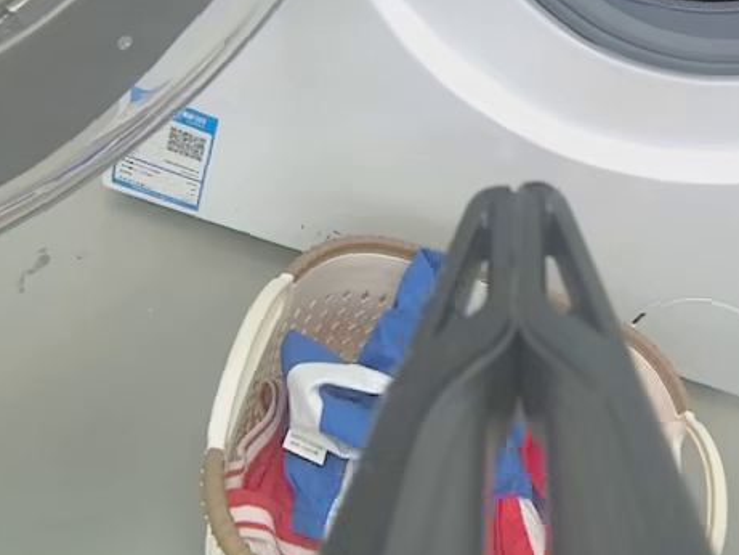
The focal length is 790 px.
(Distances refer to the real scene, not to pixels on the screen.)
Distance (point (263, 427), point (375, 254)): 12.8 cm
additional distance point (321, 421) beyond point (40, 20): 16.8 cm
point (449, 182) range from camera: 58.6 cm
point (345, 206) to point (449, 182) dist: 9.0 cm
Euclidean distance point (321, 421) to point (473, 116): 21.8 cm
